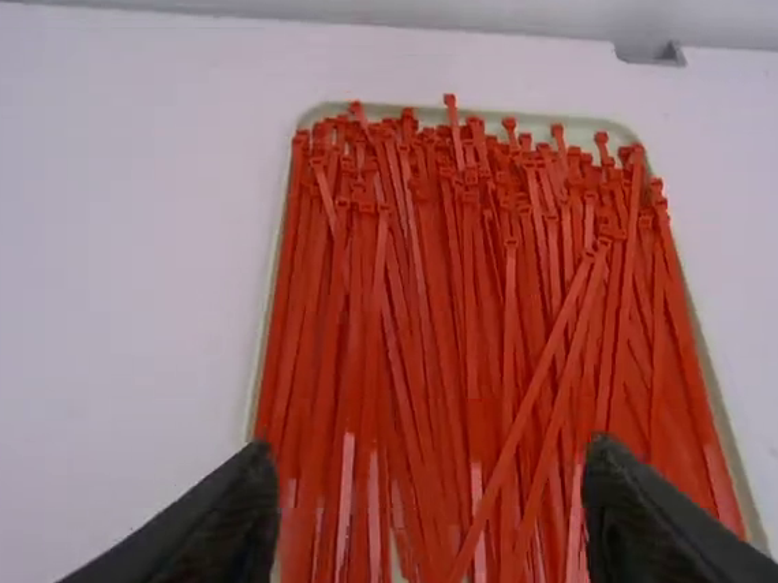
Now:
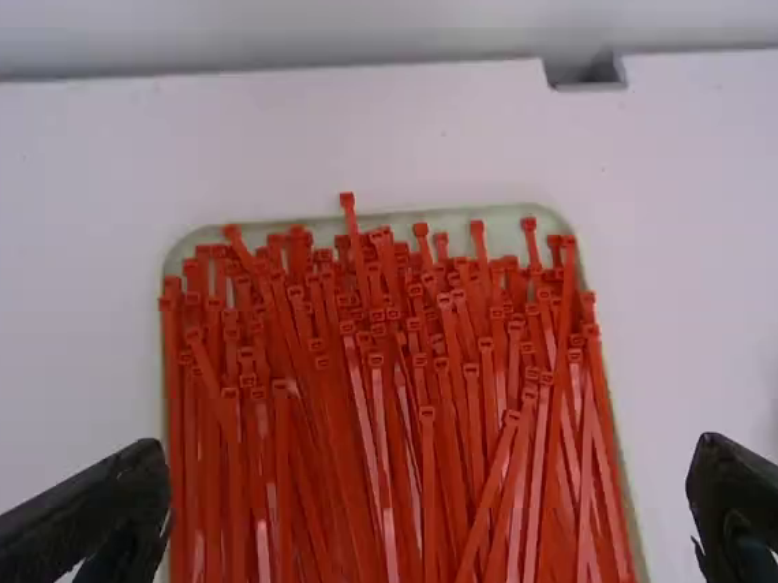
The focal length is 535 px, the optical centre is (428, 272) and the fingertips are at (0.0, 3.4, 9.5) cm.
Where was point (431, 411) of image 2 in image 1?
[515, 241]
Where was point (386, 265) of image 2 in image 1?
[480, 142]
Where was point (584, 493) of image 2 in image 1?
[657, 332]
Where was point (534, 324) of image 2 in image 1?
[607, 197]
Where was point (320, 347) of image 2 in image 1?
[420, 191]
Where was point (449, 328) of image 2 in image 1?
[532, 186]
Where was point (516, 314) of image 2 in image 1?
[591, 190]
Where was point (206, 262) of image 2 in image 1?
[331, 128]
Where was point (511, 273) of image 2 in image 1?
[586, 163]
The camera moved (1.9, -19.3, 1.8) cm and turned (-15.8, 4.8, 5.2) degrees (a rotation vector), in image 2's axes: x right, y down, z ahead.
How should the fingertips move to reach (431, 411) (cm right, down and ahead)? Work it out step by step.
Match in image 1: (515, 241)
Lens distortion: small
Corrected for the turn = (515, 241) rotated by (15.8, -4.8, -5.2) degrees = (463, 82)
Parallax in y = 82 - 411 = -329 px
Pixels from centre = 82 - 272 = -190 px
Depth = (focal length * move down - pixels from centre * move ahead) / parallax = (535 * (-19.3) - (-190) * 1.8) / (-329) = (-10325.5 - (-342)) / (-329) = -9983.5 / (-329) = 30.3 cm
Right of the camera = (x - centre x) * depth / focal length = (431 - 428) * 30.3 / 535 = 0.2 cm
Down from the camera = (y - centre y) * depth / focal length = (411 - 272) * 30.3 / 535 = 7.9 cm
Offset = (right, down, depth) - fingertips = (0.2, 7.9, 30.3) - (0.0, 3.4, 9.5) = (0.2, 4.5, 20.8) cm
Would the fingertips close on that exact spot? no
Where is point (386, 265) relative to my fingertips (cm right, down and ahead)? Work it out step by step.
Match in image 1: (480, 142)
Lens distortion: small
Corrected for the turn = (480, 142) rotated by (15.8, -4.8, -5.2) degrees = (418, -32)
Parallax in y = -32 - 265 = -297 px
Pixels from centre = -32 - 272 = -304 px
Depth = (focal length * move down - pixels from centre * move ahead) / parallax = (535 * (-19.3) - (-304) * 1.8) / (-297) = (-10325.5 - (-547.2)) / (-297) = -9778.3 / (-297) = 32.9 cm
Right of the camera = (x - centre x) * depth / focal length = (386 - 428) * 32.9 / 535 = -2.6 cm
Down from the camera = (y - centre y) * depth / focal length = (265 - 272) * 32.9 / 535 = -0.4 cm
Offset = (right, down, depth) - fingertips = (-2.6, -0.4, 32.9) - (0.0, 3.4, 9.5) = (-2.6, -3.8, 23.4) cm
Would the fingertips close on that exact spot? no
